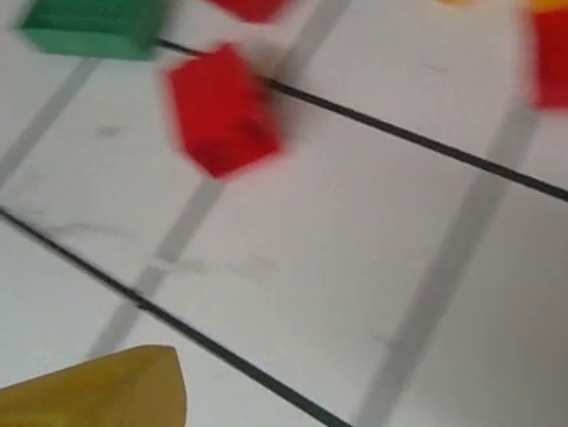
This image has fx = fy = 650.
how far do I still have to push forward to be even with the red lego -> ~146 mm
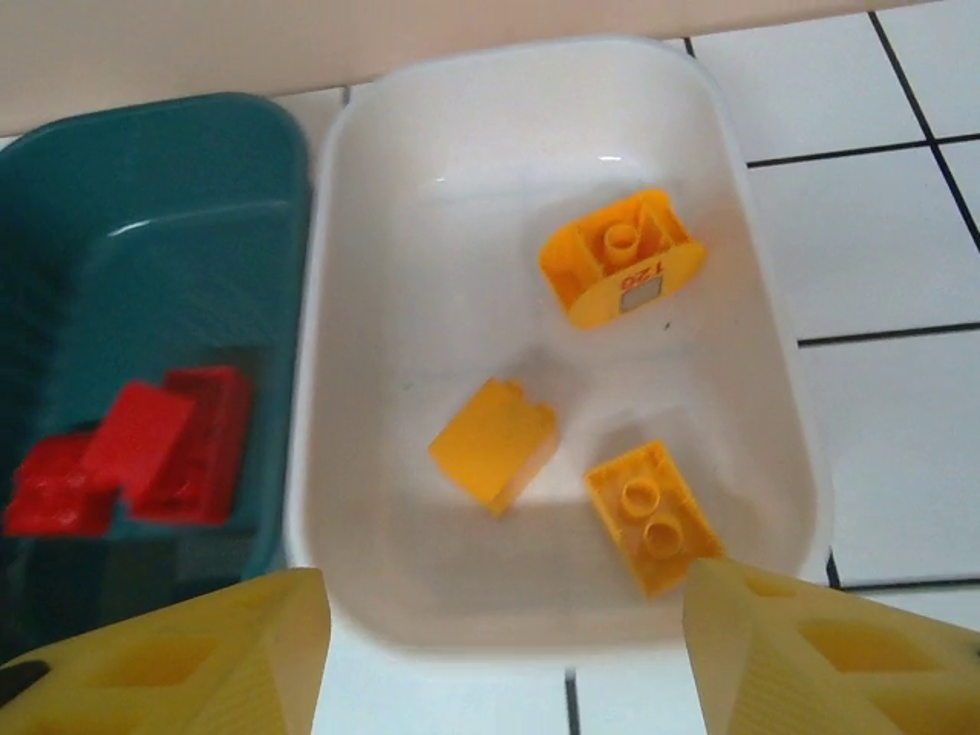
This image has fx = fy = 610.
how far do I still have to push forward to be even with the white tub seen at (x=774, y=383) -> ~106 mm
